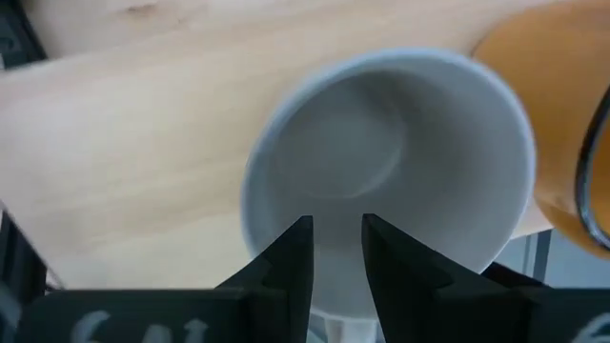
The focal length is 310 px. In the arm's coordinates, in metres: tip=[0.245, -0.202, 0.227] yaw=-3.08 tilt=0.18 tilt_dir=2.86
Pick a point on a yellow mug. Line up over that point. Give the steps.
Yellow mug: pixel (545, 50)
Where the gripper would land: (300, 148)
Gap right in the image: about 0.098 m
Gap up in the image: about 0.056 m
Image right, in the arm's axes = (cos(yaw), sin(yaw)) = (cos(-3.08), sin(-3.08)) = (-0.998, -0.062)
Image up, in the arm's axes = (-sin(yaw), cos(yaw)) = (0.062, -0.998)
Move = gap right * image right + gap up * image up = 0.098 * (-0.998, -0.062) + 0.056 * (0.062, -0.998) = (-0.094, -0.062) m
New position = tip + move = (0.245, -0.202) + (-0.094, -0.062) = (0.151, -0.264) m
Length of the move = sqrt((-0.094)^2 + (-0.062)^2) = 0.113 m
Lined up to begin with (within 0.02 m)? 0.113 >= 0.02, so no
